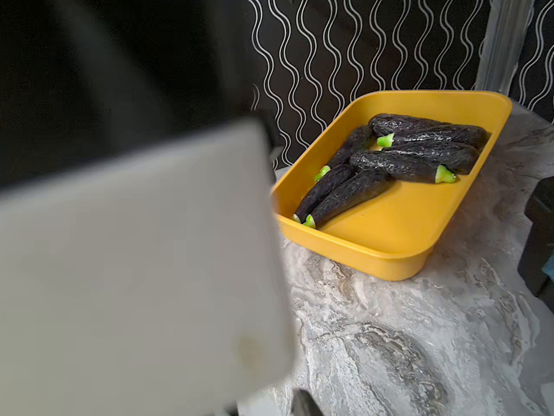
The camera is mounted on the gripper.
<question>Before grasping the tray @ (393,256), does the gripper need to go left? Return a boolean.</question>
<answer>False</answer>
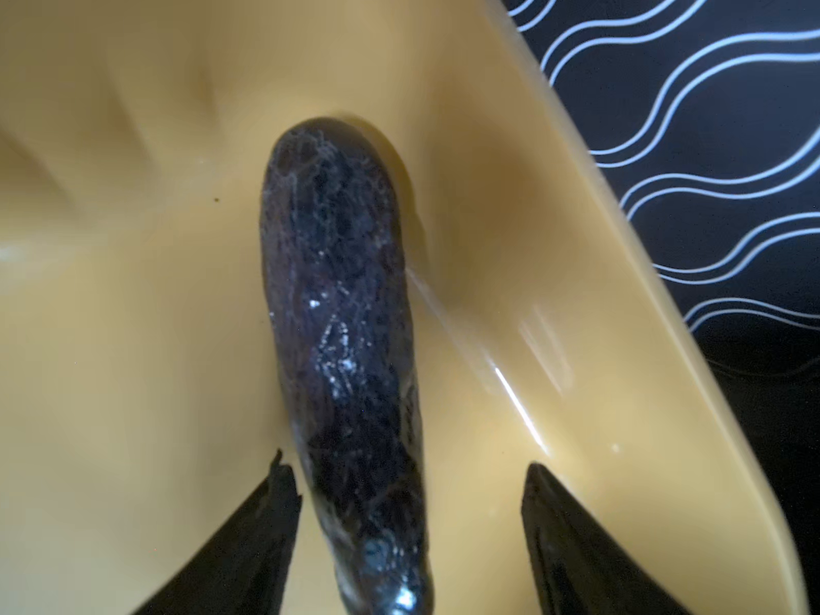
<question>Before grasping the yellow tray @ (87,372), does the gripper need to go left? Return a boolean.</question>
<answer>True</answer>
